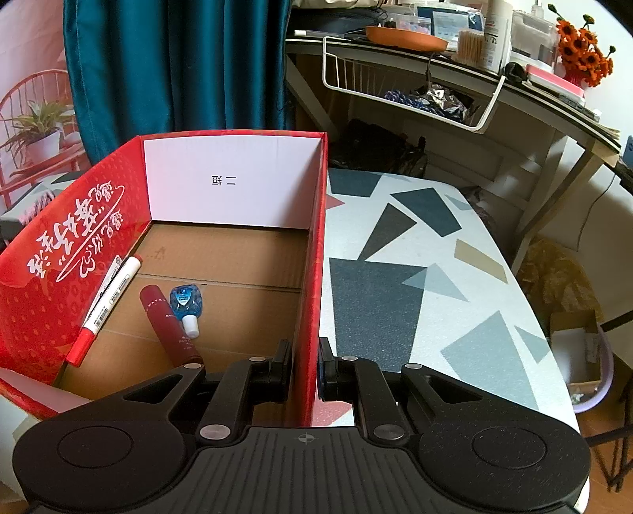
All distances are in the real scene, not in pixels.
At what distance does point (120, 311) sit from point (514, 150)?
1.191 metres

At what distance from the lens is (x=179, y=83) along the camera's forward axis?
1.486 feet

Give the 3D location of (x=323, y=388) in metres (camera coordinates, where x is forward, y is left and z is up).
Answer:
(0.095, -0.006, -0.040)

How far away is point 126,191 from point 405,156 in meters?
0.895

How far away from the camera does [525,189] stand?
841 mm

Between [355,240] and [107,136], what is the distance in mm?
596

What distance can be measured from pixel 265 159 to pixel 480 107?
20.37 inches

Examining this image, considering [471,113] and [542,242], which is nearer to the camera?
[471,113]

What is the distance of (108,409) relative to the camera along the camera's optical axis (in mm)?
59

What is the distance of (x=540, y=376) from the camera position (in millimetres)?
241

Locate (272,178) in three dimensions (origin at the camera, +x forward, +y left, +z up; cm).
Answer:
(30.3, 3.7, 10.0)

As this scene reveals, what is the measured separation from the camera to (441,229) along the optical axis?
1.456 ft

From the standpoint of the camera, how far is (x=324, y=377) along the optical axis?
9.6 cm

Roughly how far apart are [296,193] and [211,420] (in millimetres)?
275

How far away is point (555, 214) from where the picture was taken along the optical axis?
0.687 meters

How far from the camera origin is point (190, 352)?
0.647 feet

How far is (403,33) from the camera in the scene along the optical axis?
36.2cm

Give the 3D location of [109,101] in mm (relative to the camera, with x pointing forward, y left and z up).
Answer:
(435, 416, 360)

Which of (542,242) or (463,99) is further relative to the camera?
(542,242)

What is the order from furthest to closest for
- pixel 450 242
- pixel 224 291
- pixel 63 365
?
pixel 450 242 > pixel 224 291 > pixel 63 365

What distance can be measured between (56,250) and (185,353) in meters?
0.136

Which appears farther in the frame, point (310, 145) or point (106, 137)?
point (106, 137)

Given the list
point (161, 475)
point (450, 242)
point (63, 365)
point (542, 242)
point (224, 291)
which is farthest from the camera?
point (542, 242)
